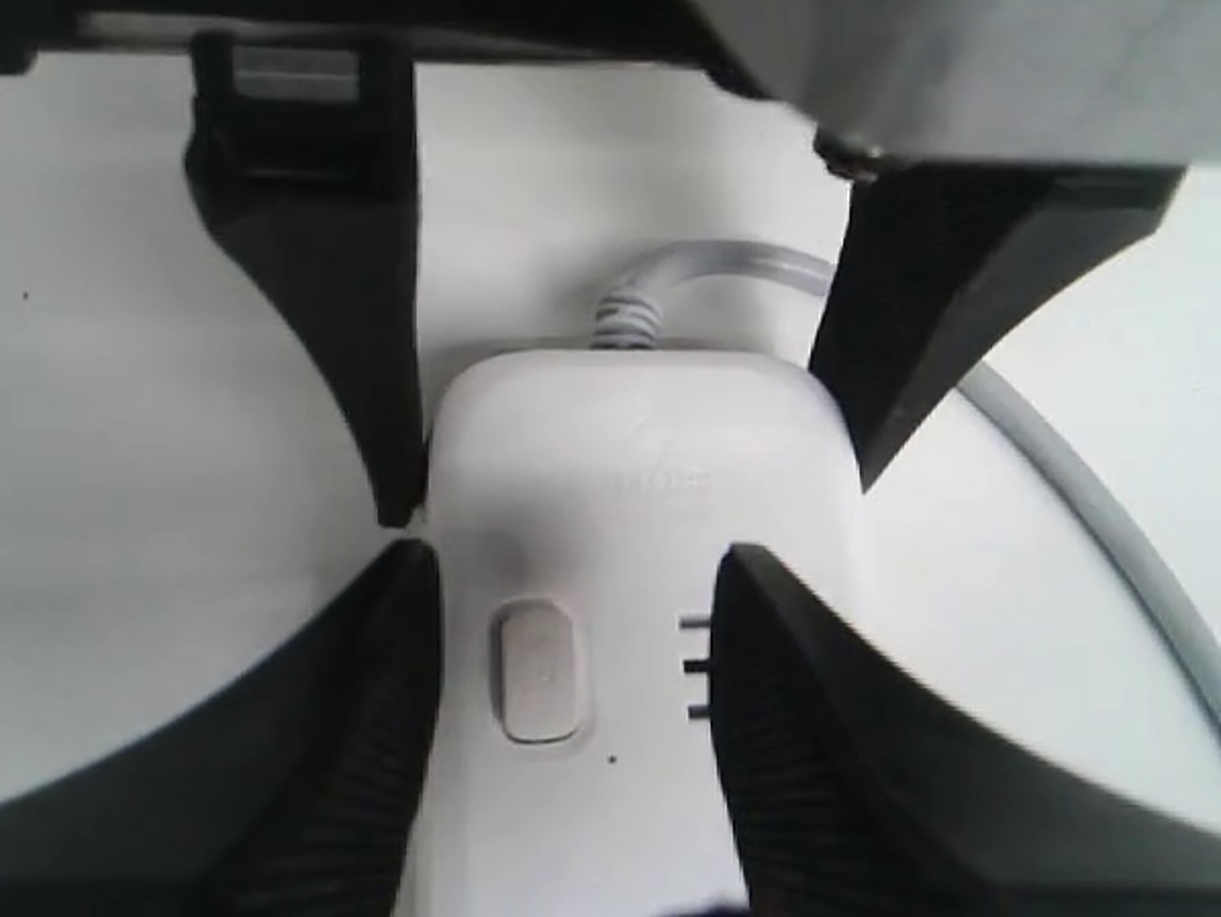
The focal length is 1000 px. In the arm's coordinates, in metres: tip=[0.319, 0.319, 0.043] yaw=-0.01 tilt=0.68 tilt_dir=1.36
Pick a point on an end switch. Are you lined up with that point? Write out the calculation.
End switch: at (538, 672)
Spot straight below the gripper: (545, 672)
Error right in the picture ≈ -0.001 m
Error up in the picture ≈ 0.000 m
Picture right, in the arm's axes = (cos(yaw), sin(yaw)) = (cos(-0.01), sin(-0.01)) = (1.000, -0.010)
Picture up, in the arm's axes = (-sin(yaw), cos(yaw)) = (0.010, 1.000)
Move = error right * picture right + error up * picture up = -0.001 * (1.000, -0.010) + 0.000 * (0.010, 1.000) = (-0.001, 0.000) m
Target = tip + move = (0.319, 0.319) + (-0.001, 0.000) = (0.318, 0.319) m
Distance to move = sqrt((-0.001)^2 + 0.000^2) = 0.001 m
Lined up (within 0.02 m)? 0.001 < 0.02, so yes
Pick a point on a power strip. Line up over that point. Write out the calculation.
Power strip: at (631, 448)
Spot straight below the gripper: (545, 672)
Error right in the picture ≈ 0.014 m
Error up in the picture ≈ 0.033 m
Picture right, in the arm's axes = (cos(yaw), sin(yaw)) = (cos(-0.01), sin(-0.01)) = (1.000, -0.010)
Picture up, in the arm's axes = (-sin(yaw), cos(yaw)) = (0.010, 1.000)
Move = error right * picture right + error up * picture up = 0.014 * (1.000, -0.010) + 0.033 * (0.010, 1.000) = (0.014, 0.033) m
Target = tip + move = (0.319, 0.319) + (0.014, 0.033) = (0.333, 0.352) m
Distance to move = sqrt(0.014^2 + 0.033^2) = 0.036 m
Lined up already (within 0.02 m)? 0.036 >= 0.02, so no
